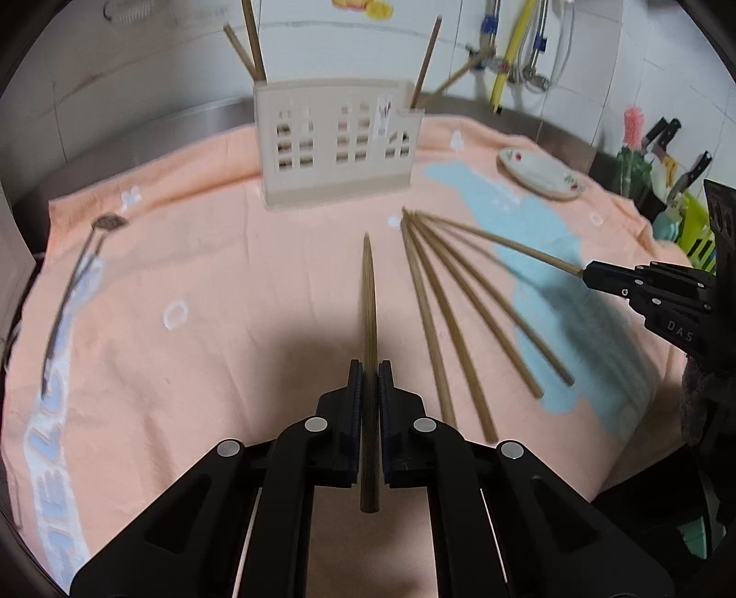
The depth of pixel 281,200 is 0.291 m.
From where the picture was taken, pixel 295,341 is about 0.187 m away.
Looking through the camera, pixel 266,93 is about 0.196 m away.
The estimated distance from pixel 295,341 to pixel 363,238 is 0.128 m.
